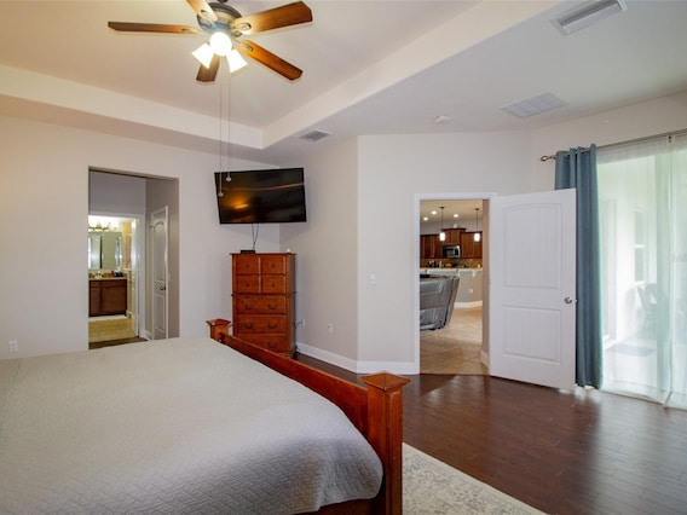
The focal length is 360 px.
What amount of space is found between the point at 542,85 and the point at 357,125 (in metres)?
1.73

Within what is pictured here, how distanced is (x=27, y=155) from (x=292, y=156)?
2960 millimetres

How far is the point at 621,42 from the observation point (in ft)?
8.52

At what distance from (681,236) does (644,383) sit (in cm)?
140

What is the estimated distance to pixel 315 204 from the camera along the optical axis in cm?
493

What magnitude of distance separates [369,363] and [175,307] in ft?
8.64

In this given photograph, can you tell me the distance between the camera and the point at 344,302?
4524mm

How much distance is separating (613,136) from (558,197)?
768 millimetres

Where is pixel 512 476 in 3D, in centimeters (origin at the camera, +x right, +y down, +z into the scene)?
(102, 133, 226)

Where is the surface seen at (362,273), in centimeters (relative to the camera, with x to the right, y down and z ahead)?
(22, 19, 432)

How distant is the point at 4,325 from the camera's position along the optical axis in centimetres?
348

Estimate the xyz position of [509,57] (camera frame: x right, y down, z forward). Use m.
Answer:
(1.20, -1.45, 2.69)

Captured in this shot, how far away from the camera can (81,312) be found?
3.91m

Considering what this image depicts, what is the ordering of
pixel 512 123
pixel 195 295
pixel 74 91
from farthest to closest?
pixel 195 295 > pixel 512 123 > pixel 74 91

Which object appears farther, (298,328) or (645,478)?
(298,328)

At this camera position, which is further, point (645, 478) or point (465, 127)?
point (465, 127)

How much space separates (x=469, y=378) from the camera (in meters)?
4.07

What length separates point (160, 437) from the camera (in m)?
1.21

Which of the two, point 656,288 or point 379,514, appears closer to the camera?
point 379,514

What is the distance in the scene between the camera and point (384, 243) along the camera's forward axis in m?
4.33

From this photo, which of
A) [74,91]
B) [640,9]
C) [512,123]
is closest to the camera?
[640,9]

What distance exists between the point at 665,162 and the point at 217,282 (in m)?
5.04

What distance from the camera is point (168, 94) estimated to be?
369 centimetres
